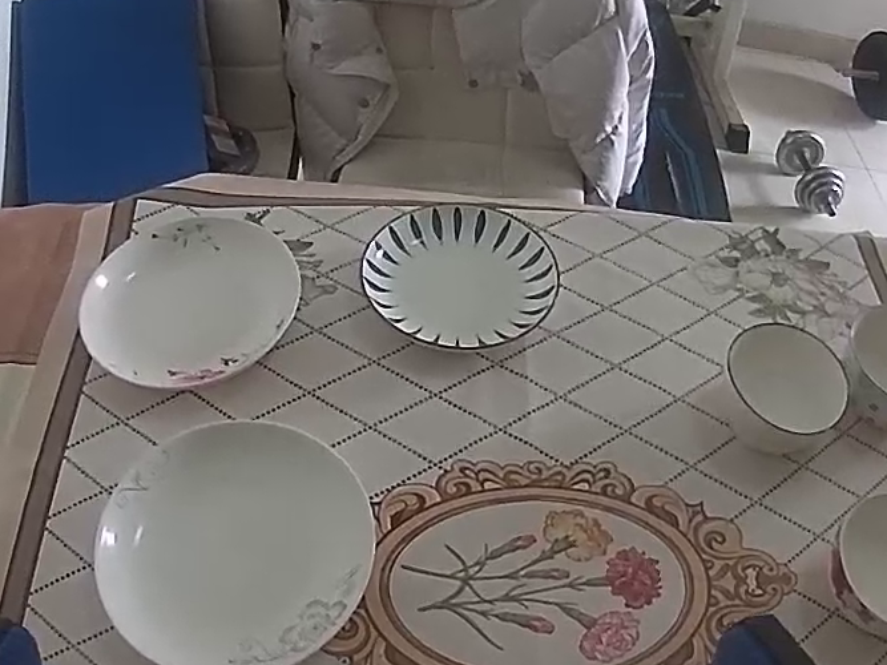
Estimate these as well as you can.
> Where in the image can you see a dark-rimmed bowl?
column 787, row 386
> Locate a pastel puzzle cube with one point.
There isn't a pastel puzzle cube in this view.
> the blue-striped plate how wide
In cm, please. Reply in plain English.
The blue-striped plate is approximately 18.4 centimeters in width.
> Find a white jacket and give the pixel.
column 478, row 48
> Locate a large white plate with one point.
column 233, row 545
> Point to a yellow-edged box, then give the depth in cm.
I don't see a yellow-edged box.
